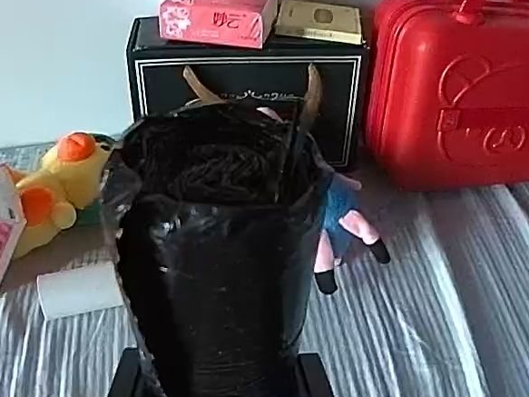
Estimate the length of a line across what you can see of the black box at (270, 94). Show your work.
Physical size ≈ 27.8 cm
Opposite edges: (129, 78), (364, 106)
Size in pixels = sqrt((364 - 129)^2 + (106 - 78)^2) = 237 px
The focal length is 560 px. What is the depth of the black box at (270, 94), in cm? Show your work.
Distance from the camera = focal length * physical size / size in pixels = 560 * 27.8 / 237 = 65.7 cm
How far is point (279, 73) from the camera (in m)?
0.611
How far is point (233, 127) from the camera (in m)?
0.082
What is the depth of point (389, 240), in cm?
61.0
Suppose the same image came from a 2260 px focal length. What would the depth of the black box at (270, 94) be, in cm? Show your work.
Distance from the camera = focal length * physical size / size in pixels = 2260 * 27.8 / 237 = 265.1 cm
